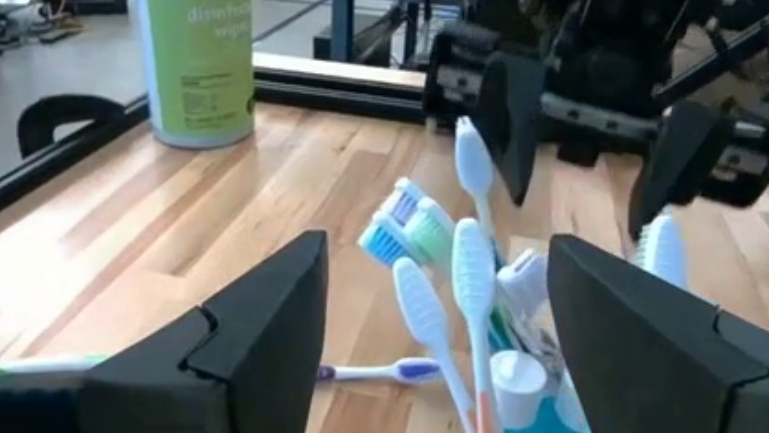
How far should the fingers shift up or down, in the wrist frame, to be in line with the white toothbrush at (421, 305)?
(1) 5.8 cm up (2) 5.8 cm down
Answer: (2) 5.8 cm down
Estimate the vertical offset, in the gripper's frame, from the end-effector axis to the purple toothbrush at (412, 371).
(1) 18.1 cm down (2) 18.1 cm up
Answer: (1) 18.1 cm down
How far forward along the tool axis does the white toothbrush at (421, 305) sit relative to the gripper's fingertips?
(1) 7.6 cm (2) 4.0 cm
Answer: (1) 7.6 cm
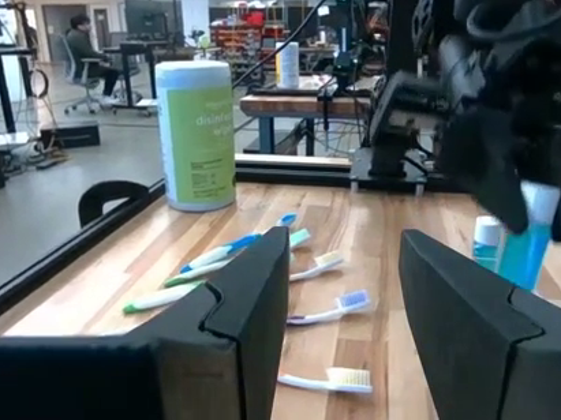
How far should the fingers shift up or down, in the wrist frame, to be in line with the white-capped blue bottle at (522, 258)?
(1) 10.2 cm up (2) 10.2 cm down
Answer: (2) 10.2 cm down
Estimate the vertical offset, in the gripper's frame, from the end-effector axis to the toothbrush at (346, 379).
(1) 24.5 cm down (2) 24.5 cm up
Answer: (1) 24.5 cm down
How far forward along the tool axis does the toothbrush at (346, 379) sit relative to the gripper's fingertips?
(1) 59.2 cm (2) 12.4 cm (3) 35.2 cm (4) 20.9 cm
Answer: (4) 20.9 cm
